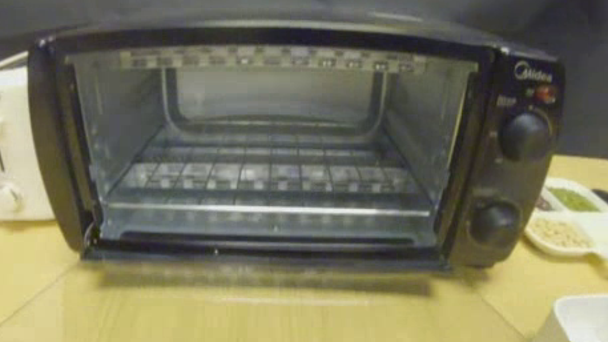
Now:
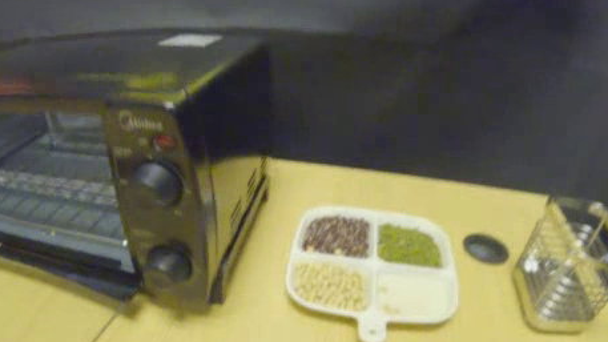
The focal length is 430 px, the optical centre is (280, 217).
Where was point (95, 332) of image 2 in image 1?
[415, 318]
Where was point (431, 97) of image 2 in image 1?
hidden
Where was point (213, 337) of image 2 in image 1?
[514, 292]
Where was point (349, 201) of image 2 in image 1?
hidden
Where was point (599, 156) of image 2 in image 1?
out of view
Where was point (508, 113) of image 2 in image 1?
[563, 95]
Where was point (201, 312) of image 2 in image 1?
[485, 275]
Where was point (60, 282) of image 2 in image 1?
[312, 281]
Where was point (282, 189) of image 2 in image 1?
hidden
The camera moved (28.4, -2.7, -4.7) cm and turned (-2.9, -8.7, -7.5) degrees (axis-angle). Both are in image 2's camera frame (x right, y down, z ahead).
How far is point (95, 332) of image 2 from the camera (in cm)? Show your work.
In image 1: (415, 318)
Lens distortion: too large to triangulate
Depth by eye ≈ 32.6 cm
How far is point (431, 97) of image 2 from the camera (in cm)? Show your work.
In image 1: hidden, so can't triangulate
Depth by eye ≈ 58.0 cm
